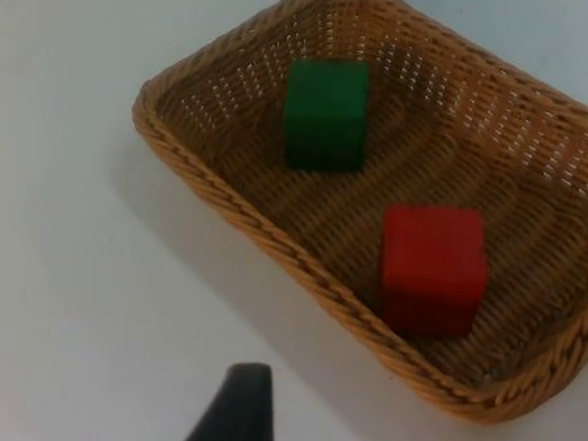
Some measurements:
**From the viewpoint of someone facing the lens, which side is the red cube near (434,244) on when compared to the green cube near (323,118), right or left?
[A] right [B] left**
B

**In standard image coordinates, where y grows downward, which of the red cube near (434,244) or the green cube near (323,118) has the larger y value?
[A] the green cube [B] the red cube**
B

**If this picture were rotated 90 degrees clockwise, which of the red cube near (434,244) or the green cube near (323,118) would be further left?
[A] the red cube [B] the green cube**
A

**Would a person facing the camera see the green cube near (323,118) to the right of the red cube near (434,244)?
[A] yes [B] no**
A

